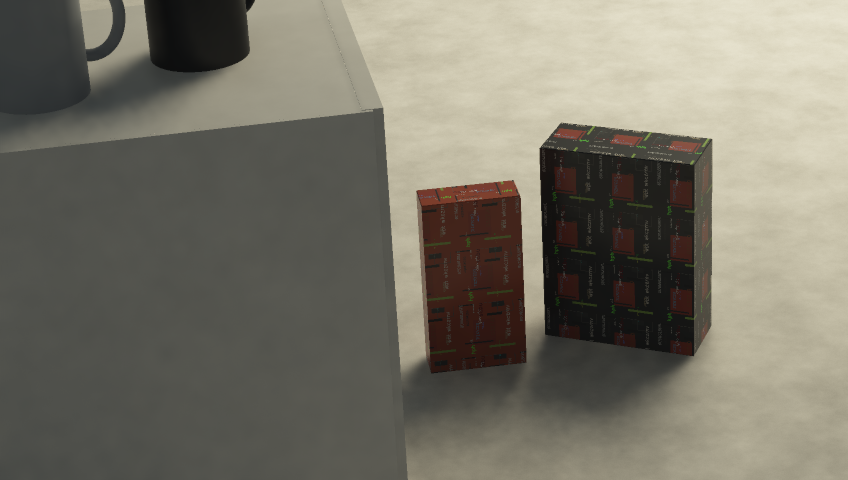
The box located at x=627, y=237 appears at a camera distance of 2.15 meters.
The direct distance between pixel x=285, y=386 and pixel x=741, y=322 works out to 0.67 meters.
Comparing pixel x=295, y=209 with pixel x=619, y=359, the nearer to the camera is pixel x=295, y=209.
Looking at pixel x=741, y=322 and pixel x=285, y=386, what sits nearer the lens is pixel x=285, y=386.
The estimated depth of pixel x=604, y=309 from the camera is 2.20 meters.
